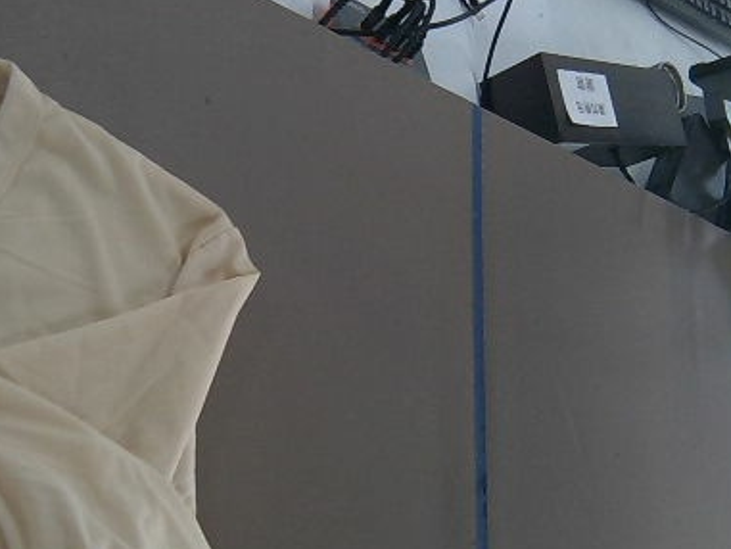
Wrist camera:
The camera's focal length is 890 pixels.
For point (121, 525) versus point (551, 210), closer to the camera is point (121, 525).
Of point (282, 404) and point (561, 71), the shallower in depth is point (282, 404).
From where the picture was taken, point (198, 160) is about 47 centimetres away.
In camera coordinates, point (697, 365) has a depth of 78 centimetres.
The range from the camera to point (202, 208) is 46 centimetres.
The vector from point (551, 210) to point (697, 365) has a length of 22 centimetres.
